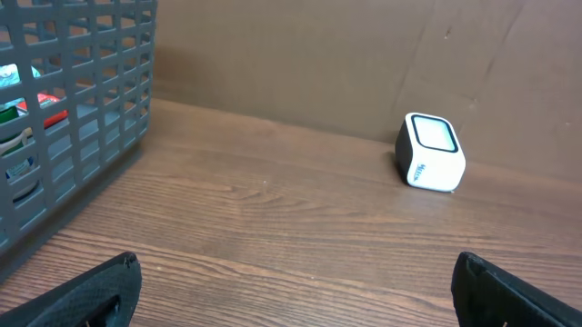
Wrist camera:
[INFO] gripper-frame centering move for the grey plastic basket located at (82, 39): left 17.2 centimetres, then up 5.9 centimetres
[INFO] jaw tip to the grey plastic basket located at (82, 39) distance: 26.3 centimetres
